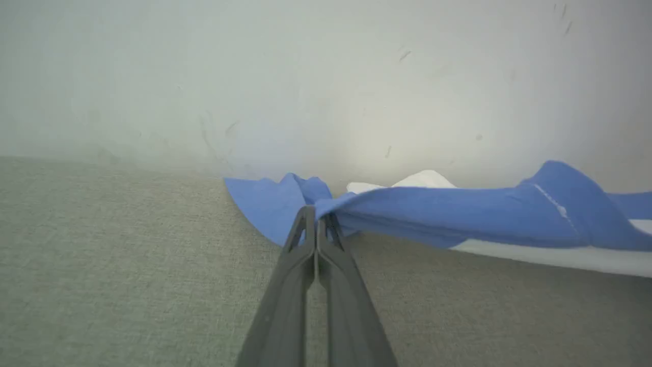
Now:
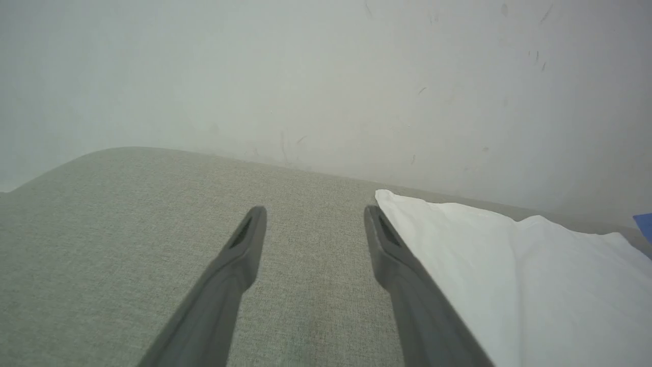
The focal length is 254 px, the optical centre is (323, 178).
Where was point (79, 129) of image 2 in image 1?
out of view
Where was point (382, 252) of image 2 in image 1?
on the gripper
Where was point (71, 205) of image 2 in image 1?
out of view
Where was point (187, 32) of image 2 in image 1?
out of view
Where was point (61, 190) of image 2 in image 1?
out of view
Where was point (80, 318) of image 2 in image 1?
out of view
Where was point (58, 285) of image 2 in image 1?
out of view
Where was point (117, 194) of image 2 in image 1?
out of view
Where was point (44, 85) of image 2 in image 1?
out of view
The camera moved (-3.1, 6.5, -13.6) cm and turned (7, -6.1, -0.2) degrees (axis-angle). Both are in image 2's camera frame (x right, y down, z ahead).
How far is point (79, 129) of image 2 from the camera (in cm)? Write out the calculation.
Same point in image 1: out of view, so can't triangulate
Depth ≈ 55.2 cm
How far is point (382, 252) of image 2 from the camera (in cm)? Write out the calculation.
Same point in image 1: it moves with the camera, so can't triangulate
Depth ≈ 7.7 cm
